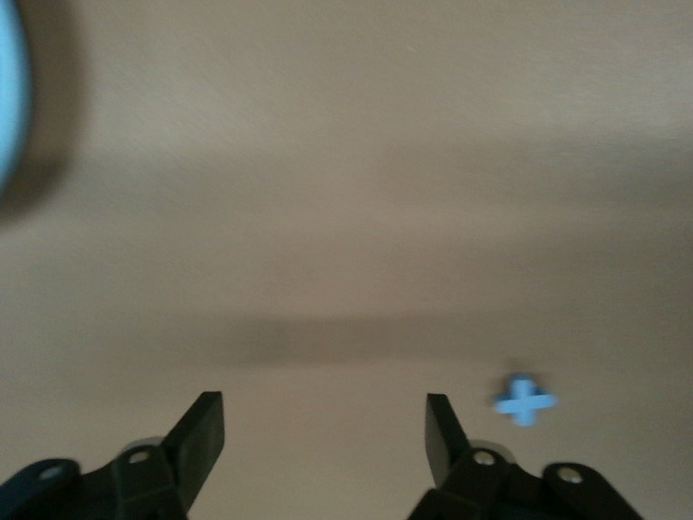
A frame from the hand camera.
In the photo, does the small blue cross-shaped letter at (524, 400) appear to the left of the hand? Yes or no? no
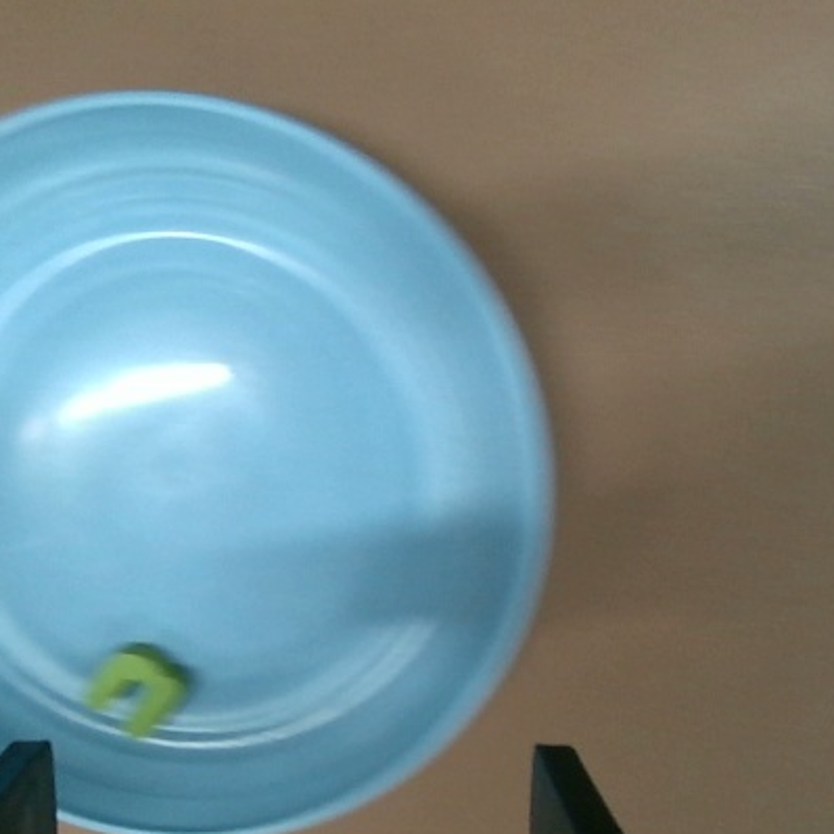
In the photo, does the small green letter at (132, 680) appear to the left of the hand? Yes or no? yes
